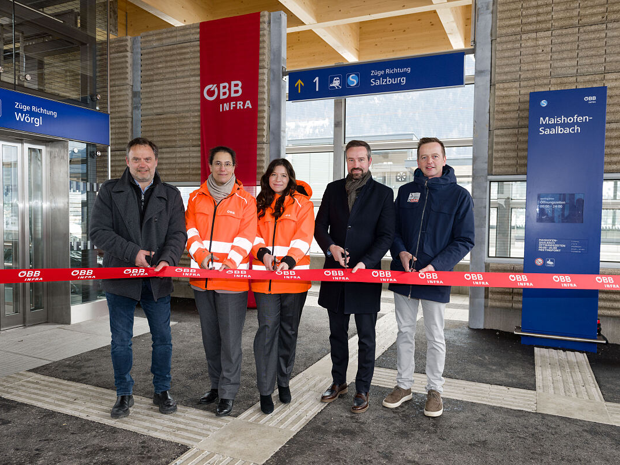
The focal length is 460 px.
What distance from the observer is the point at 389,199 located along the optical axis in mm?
3240

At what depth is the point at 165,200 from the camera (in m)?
3.18

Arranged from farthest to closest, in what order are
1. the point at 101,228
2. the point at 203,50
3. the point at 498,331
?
the point at 203,50 > the point at 498,331 > the point at 101,228

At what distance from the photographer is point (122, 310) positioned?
3098mm

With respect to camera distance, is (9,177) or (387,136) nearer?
(9,177)

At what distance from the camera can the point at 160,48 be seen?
7479 millimetres

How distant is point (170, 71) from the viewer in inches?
291

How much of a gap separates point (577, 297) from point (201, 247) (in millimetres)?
4033

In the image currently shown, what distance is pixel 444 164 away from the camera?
3.36 m

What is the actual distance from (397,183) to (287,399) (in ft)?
18.3

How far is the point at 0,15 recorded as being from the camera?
517 centimetres

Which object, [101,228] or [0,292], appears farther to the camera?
[0,292]

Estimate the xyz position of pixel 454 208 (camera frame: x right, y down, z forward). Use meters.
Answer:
(0.99, -0.16, 3.20)

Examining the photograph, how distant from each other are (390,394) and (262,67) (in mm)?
5021

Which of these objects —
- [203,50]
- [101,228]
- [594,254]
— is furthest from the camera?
[203,50]

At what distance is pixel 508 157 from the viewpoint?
5.67 m

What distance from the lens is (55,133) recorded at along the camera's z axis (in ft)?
18.4

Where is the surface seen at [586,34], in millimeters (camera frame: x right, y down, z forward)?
(3107, -2231, 5281)

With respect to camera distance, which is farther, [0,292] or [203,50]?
[203,50]

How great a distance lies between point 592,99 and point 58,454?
5.59 m

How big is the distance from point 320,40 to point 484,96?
471 centimetres

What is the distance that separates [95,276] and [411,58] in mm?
4605

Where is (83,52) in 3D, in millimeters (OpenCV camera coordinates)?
(-3058, -2426, 6187)
